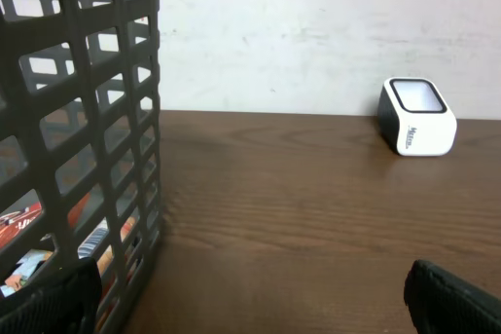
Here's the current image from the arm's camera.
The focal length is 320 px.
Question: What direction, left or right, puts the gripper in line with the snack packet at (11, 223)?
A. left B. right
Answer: A.

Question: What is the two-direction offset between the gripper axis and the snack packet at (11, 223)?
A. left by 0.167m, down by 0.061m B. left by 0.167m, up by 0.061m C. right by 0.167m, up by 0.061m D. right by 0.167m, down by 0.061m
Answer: A.

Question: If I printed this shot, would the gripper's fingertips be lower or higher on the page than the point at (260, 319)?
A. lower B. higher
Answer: B.

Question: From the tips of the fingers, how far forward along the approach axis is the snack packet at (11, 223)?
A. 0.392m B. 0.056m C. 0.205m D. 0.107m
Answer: D.

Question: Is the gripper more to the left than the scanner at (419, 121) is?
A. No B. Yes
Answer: B.

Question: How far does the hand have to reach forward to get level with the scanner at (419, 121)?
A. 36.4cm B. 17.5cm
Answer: A.

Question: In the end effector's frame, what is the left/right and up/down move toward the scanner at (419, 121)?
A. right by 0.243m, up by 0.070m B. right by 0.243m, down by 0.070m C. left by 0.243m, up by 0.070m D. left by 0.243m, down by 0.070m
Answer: B.

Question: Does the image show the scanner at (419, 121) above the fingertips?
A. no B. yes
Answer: B.

